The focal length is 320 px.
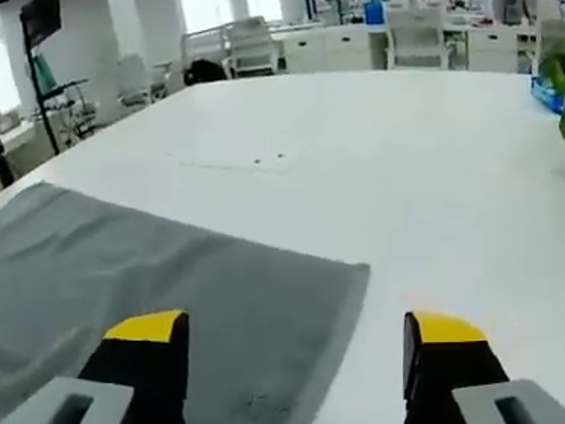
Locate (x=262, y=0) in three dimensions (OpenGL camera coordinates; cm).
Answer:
(-41.0, 422.4, -545.1)

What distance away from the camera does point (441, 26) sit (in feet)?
6.351

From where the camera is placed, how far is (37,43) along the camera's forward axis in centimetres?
133.9

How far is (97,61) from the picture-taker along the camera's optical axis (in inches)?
157.55

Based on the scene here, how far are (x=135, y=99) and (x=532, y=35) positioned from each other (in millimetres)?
3727

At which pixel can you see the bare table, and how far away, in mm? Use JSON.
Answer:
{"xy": [420, 168], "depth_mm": 352}

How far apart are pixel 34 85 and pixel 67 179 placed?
1.557 m

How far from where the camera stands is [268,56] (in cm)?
265.8

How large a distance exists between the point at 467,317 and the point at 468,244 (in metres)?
0.076

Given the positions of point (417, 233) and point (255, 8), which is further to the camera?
point (255, 8)

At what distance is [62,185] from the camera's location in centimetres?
53.4

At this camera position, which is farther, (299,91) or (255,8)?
(255,8)

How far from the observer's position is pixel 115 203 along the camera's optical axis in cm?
42.1

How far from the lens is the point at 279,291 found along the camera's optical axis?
24.5 cm

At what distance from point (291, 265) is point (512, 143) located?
13.83 inches

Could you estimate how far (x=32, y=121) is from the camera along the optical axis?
186.3 cm

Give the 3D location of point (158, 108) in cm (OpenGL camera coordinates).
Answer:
(-39.9, 32.3, -93.3)

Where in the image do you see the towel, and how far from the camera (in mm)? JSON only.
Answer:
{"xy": [134, 291], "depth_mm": 267}

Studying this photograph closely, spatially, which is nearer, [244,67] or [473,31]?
[473,31]
